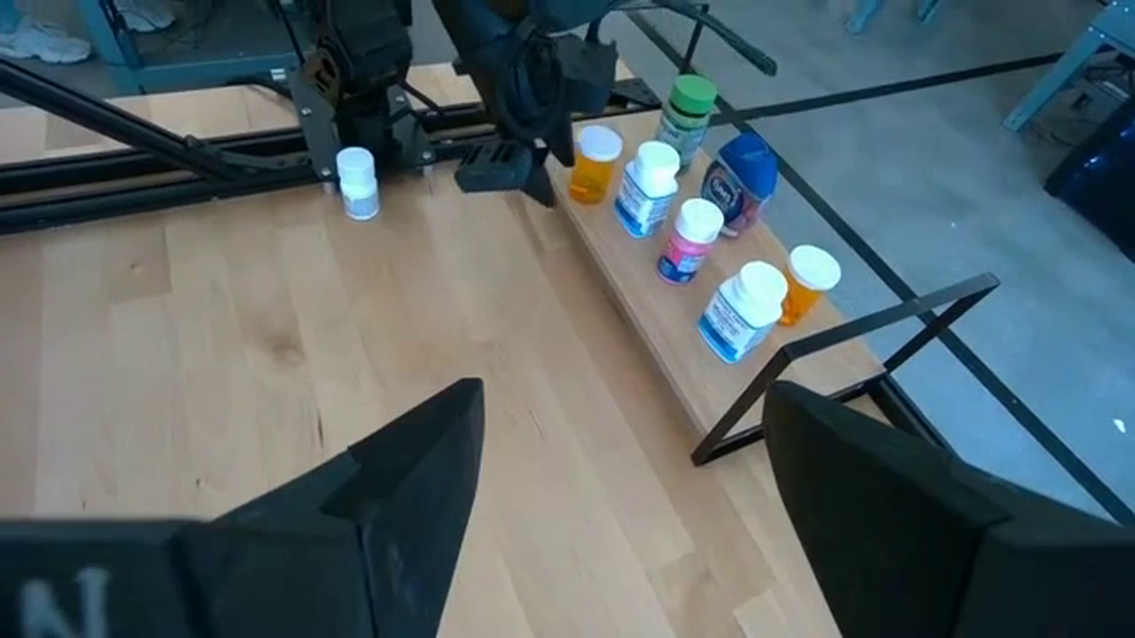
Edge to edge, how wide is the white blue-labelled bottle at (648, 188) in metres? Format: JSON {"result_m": 0.049}
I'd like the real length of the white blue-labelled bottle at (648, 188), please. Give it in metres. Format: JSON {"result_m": 0.093}
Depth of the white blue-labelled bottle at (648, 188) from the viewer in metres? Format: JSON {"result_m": 0.530}
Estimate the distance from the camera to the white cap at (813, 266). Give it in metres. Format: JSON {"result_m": 0.499}
